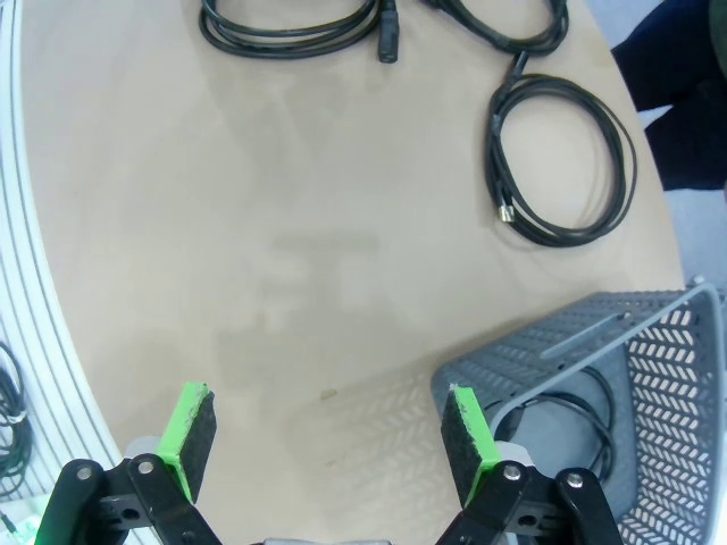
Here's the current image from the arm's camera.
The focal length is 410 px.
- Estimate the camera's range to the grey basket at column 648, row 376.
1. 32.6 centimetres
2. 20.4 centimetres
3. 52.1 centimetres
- 1. 32.6 centimetres
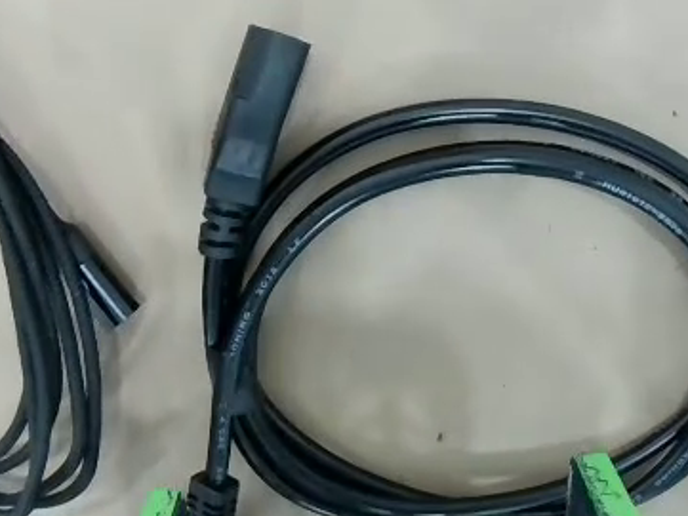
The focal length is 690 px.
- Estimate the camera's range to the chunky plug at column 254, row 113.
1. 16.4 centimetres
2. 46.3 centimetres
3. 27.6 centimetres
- 1. 16.4 centimetres
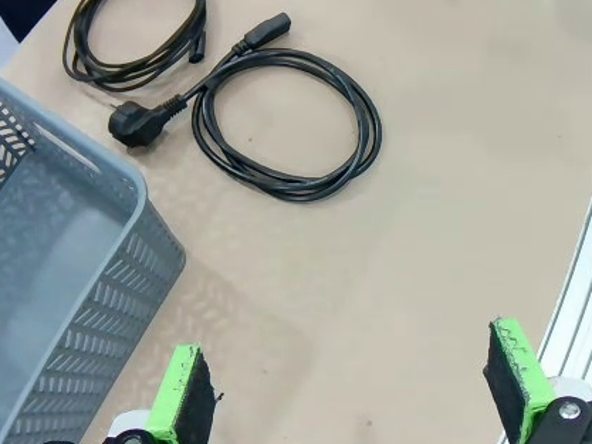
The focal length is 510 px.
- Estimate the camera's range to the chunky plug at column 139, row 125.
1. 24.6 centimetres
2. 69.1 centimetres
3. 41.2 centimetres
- 3. 41.2 centimetres
